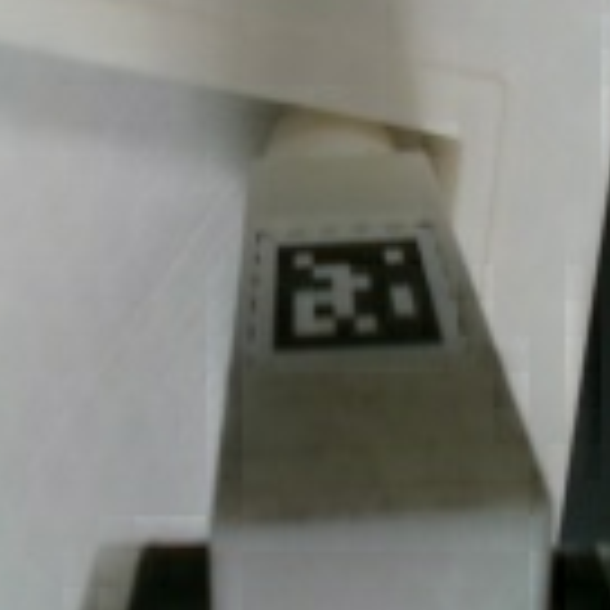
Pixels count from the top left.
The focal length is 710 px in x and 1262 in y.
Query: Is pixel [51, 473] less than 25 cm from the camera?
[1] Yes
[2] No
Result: [1]
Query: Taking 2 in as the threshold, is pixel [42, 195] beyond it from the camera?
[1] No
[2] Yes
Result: [2]
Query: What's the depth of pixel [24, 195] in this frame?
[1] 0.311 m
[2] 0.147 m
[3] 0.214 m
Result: [2]
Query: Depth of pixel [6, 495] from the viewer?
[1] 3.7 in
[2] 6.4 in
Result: [2]
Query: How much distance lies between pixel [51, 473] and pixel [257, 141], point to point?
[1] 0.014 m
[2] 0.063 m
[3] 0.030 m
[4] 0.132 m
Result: [2]
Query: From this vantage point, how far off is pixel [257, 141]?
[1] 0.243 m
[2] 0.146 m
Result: [2]
